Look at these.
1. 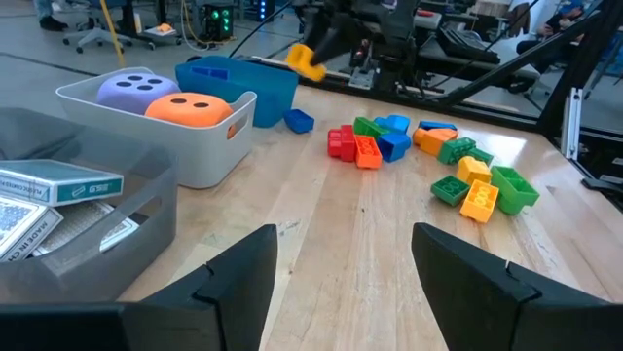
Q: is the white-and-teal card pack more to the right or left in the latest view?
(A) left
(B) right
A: (A)
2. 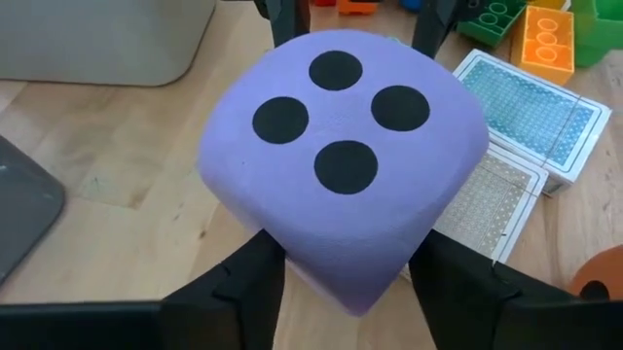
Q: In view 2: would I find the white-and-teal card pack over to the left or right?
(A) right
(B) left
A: (A)
